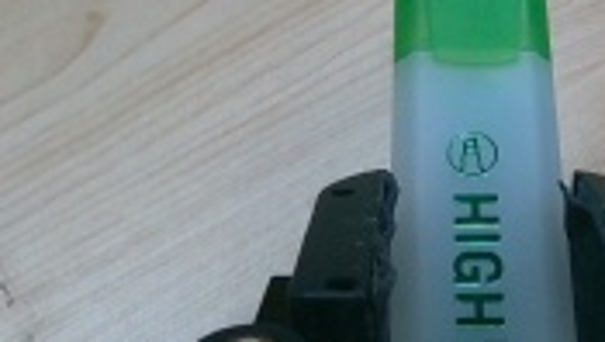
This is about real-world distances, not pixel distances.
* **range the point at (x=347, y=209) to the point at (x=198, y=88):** 113 millimeters.
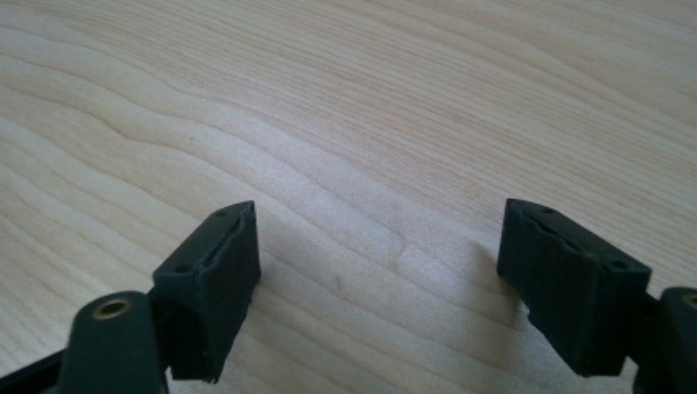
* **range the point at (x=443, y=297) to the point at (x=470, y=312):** 8 millimeters.
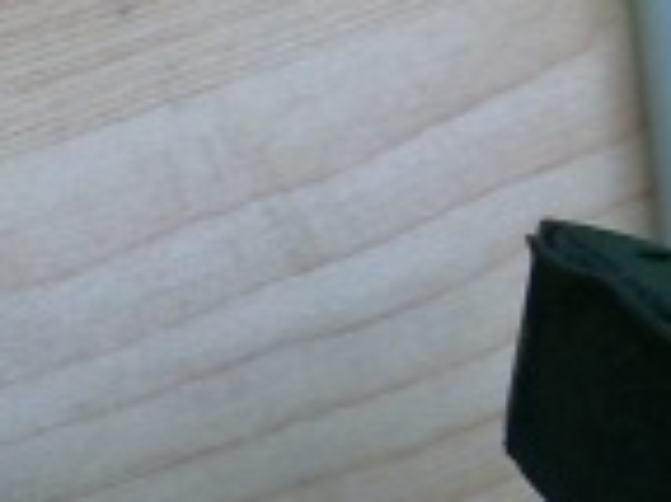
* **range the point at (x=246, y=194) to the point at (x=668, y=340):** 68 millimeters.
